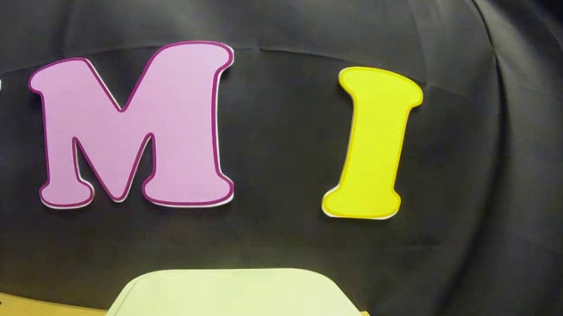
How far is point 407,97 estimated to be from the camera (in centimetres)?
46.6

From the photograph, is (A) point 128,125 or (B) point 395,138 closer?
(A) point 128,125

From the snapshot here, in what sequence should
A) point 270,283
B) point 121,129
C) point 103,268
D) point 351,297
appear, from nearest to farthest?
1. point 270,283
2. point 121,129
3. point 103,268
4. point 351,297

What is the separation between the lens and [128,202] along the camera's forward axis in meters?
0.42

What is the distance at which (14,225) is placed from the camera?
37.6 centimetres

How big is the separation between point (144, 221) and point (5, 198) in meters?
0.31

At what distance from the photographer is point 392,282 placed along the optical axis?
0.53m

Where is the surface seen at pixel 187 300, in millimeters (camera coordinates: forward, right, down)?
(195, -74, 130)

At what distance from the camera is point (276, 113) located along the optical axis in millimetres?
441

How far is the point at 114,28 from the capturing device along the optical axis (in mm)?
377

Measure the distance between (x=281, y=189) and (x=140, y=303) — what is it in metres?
0.31

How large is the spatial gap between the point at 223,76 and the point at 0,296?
2.913 ft

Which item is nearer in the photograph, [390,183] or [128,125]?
[128,125]

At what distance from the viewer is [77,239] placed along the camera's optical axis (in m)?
0.41

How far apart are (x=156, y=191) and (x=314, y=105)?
0.978 ft

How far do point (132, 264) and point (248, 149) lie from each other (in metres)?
0.33

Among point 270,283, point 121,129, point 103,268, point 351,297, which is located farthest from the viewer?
point 351,297

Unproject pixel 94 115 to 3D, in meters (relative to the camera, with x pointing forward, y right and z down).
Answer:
(0.386, -0.286, -0.097)

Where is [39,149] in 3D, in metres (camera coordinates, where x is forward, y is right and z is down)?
(0.369, -0.407, -0.050)

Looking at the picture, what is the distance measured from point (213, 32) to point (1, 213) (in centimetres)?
56.6

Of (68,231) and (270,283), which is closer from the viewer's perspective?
(270,283)

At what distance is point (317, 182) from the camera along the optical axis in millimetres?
468

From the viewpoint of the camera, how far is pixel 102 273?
44.5cm
